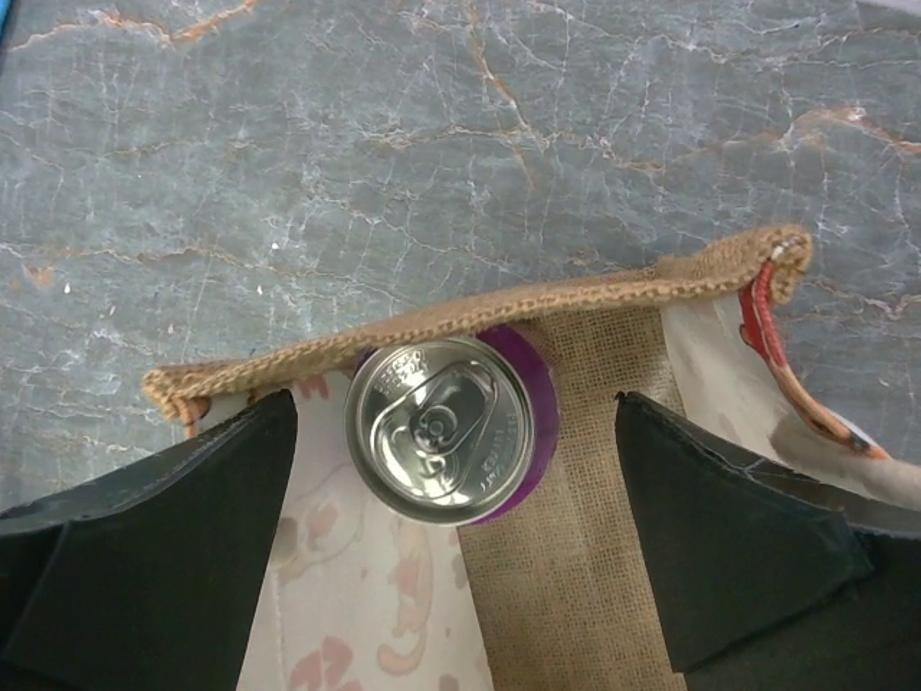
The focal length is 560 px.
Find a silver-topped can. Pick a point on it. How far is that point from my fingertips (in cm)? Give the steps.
Where the fingertips would meet: at (453, 411), depth ≈ 14.9 cm
Silver-topped can: at (452, 418), depth ≈ 15.2 cm
Ahead = object depth − fingertip depth = 15.2 − 14.9 = 0.3 cm
Right of the fingertips ≈ 0.0 cm
Down from the fingertips ≈ 0.2 cm
Distance = √(ahead² + right² + down²) = √(0.3² + 0.0² + 0.2²) = 0.4 cm
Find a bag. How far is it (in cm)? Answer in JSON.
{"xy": [679, 331], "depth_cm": 22.1}
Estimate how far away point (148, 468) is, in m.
0.094
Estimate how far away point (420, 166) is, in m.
0.270
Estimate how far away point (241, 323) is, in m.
0.294
